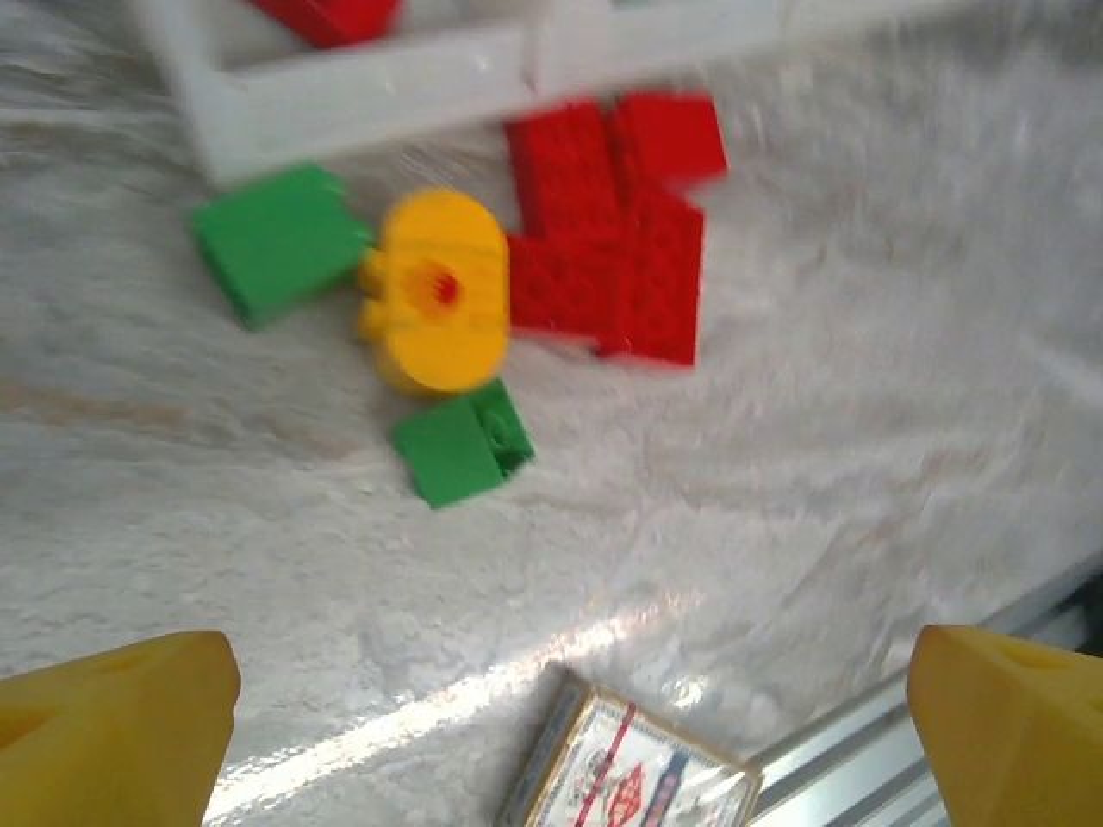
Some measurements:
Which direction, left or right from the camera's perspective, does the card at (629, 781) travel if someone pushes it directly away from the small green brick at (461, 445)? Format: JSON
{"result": "right"}
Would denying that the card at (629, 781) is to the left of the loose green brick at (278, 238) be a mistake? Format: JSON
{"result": "no"}
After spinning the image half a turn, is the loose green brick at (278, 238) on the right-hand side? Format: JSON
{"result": "yes"}
